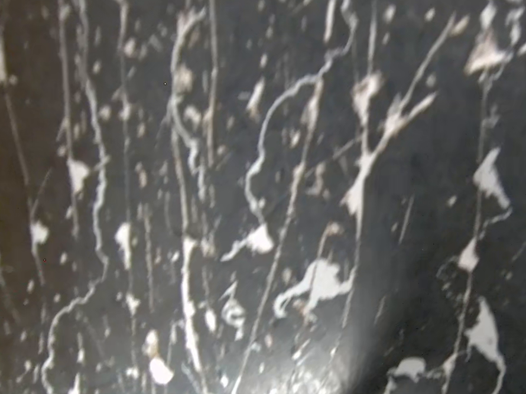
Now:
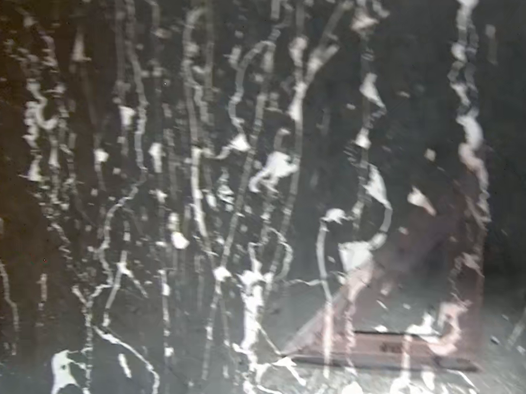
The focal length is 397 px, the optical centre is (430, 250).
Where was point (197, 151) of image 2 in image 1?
[190, 243]
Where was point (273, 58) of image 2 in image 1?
[320, 106]
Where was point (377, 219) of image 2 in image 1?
[481, 383]
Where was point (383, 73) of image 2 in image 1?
[514, 151]
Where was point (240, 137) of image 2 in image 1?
[259, 229]
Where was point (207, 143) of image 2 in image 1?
[206, 233]
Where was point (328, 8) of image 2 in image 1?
[424, 29]
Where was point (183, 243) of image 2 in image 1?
[166, 376]
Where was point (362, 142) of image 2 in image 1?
[467, 261]
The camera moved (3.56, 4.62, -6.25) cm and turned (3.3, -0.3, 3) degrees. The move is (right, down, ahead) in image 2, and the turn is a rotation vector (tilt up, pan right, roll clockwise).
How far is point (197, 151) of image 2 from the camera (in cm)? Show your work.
In image 1: (190, 243)
Lens distortion: small, but non-square pixels can throw off triangulation
Estimated depth ≈ 16.6 cm
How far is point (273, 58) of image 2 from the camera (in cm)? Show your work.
In image 1: (320, 106)
Lens distortion: small, but non-square pixels can throw off triangulation
Estimated depth ≈ 15.6 cm
